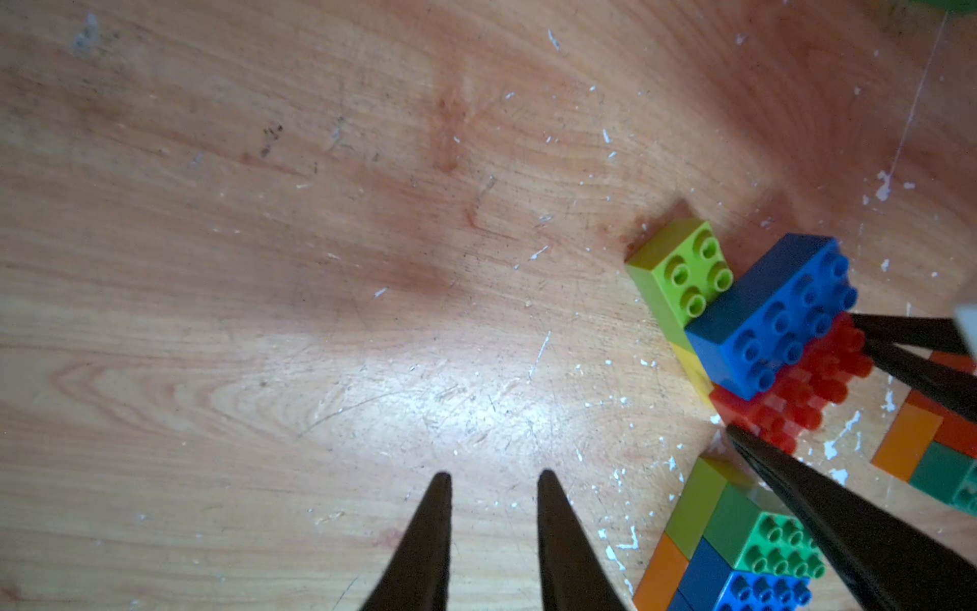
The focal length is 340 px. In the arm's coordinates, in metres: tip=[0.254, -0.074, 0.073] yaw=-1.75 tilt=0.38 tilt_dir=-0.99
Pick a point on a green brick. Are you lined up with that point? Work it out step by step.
Green brick: at (754, 533)
Where the gripper would land: (456, 391)
Gap right in the image ≈ 0.137 m
Gap up in the image ≈ -0.071 m
Image right, in the arm's axes = (cos(yaw), sin(yaw)) = (cos(-1.75), sin(-1.75)) = (-0.178, -0.984)
Image up, in the arm's axes = (-sin(yaw), cos(yaw)) = (0.984, -0.178)
Move = gap right × image right + gap up × image up = 0.137 × (-0.178, -0.984) + (-0.071) × (0.984, -0.178) = (-0.094, -0.122) m
New position = tip + move = (0.254, -0.074) + (-0.094, -0.122) = (0.160, -0.196) m
Distance to move = √((-0.094)² + (-0.122)²) = 0.154 m
Lined up (within 0.02 m)? 0.154 ≥ 0.02, so no
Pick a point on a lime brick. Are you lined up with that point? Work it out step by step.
Lime brick: at (710, 476)
Where the gripper would land: (456, 391)
Gap right in the image ≈ 0.138 m
Gap up in the image ≈ -0.062 m
Image right, in the arm's axes = (cos(yaw), sin(yaw)) = (cos(-1.75), sin(-1.75)) = (-0.178, -0.984)
Image up, in the arm's axes = (-sin(yaw), cos(yaw)) = (0.984, -0.178)
Move = gap right × image right + gap up × image up = 0.138 × (-0.178, -0.984) + (-0.062) × (0.984, -0.178) = (-0.086, -0.125) m
New position = tip + move = (0.254, -0.074) + (-0.086, -0.125) = (0.168, -0.199) m
Distance to move = √((-0.086)² + (-0.125)²) = 0.152 m
Lined up (within 0.02 m)? 0.152 ≥ 0.02, so no
